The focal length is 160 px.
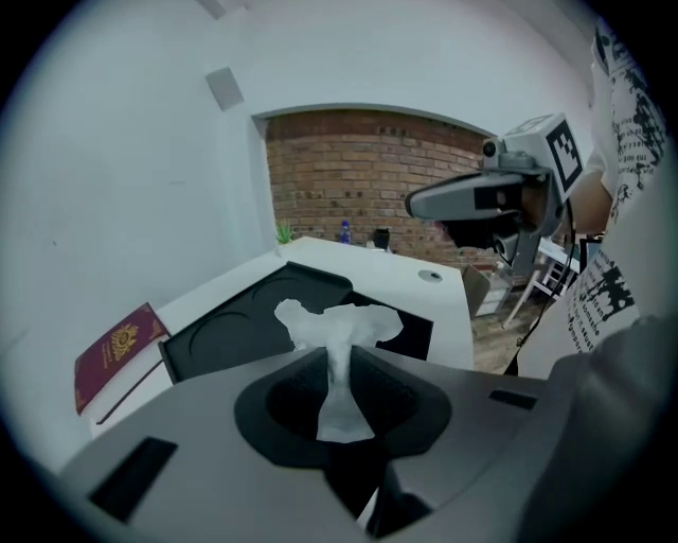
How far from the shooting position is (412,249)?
1362 mm

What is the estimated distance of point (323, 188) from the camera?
43.54 inches

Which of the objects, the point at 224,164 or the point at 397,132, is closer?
the point at 224,164

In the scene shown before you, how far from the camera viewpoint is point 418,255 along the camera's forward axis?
1388mm

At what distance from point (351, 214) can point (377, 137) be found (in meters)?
0.604

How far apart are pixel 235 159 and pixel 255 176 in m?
0.169

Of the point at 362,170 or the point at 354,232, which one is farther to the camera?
the point at 354,232

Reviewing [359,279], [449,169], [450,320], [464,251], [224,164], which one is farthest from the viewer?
[464,251]

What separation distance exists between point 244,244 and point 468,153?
1.900m

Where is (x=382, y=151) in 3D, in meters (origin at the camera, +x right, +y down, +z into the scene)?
(0.308, -0.838, 0.970)

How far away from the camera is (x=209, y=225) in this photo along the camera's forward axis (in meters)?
0.714

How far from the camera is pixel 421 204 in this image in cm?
13.2

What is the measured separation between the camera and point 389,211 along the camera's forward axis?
1.196m

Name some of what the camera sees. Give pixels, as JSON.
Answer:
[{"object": "box", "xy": [249, 325]}, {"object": "tissue", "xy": [340, 327]}]

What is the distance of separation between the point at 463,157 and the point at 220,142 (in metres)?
1.743

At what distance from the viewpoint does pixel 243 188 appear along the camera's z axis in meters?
0.864

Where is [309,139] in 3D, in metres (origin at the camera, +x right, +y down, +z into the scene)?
(-0.209, -0.901, 0.927)

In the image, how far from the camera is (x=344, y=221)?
113.7 centimetres
